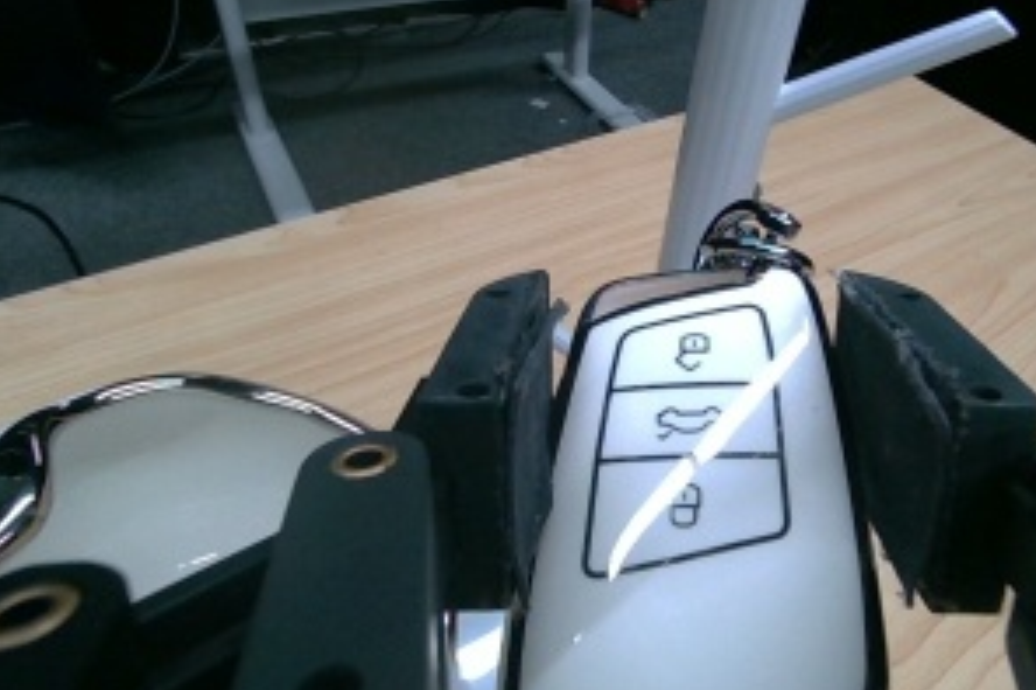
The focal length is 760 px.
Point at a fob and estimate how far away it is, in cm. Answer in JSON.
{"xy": [694, 611], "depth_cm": 7.8}
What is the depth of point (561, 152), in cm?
49.6
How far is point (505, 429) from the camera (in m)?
0.077
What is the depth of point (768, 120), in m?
0.168
